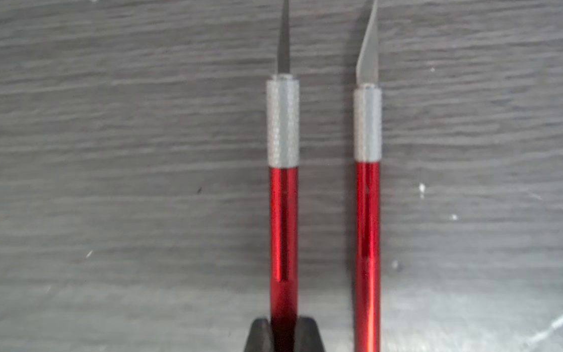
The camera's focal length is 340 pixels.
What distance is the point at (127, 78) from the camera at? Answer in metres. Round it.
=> 0.11 metres
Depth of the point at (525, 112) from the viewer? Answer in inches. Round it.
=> 4 inches
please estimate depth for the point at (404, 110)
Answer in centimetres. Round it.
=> 10 centimetres
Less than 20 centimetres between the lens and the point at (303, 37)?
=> Yes
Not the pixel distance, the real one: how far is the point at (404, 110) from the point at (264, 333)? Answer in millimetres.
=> 69 millimetres
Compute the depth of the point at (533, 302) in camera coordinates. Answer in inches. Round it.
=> 4 inches
